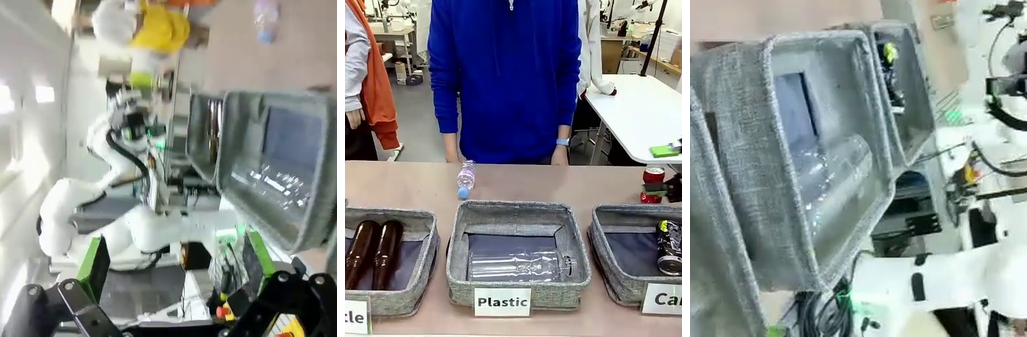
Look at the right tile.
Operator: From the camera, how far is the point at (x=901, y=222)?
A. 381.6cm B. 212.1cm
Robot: B
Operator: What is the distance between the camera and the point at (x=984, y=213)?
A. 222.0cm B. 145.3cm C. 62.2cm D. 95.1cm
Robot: A
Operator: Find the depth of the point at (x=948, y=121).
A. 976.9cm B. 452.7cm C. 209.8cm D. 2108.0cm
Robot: C
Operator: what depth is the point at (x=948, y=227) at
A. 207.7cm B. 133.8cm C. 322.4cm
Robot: A
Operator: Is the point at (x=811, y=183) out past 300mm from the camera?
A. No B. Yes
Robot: B
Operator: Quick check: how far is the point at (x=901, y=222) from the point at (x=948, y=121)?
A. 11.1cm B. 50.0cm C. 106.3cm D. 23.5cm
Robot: B
